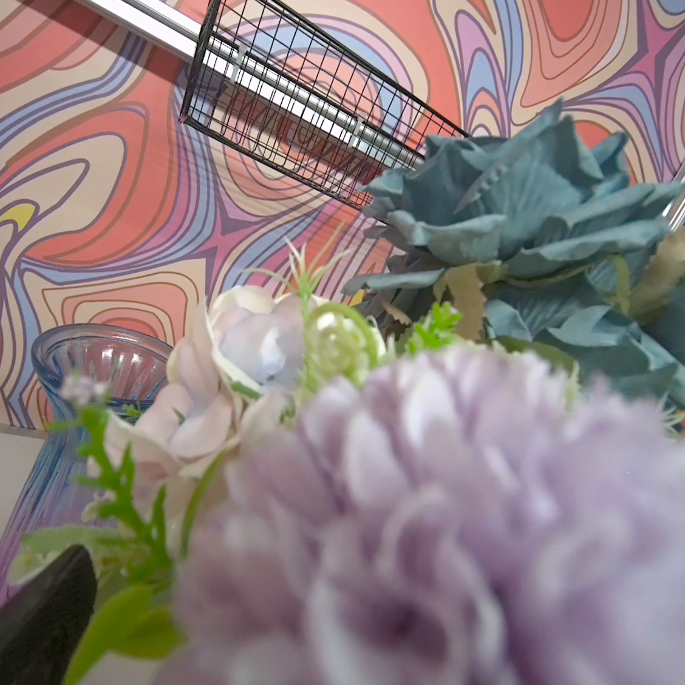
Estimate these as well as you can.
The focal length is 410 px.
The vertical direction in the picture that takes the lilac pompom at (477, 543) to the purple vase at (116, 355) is up.
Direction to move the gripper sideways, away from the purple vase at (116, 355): right.
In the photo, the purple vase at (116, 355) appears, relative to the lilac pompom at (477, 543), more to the left.
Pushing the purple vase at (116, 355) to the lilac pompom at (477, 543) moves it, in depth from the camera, closer
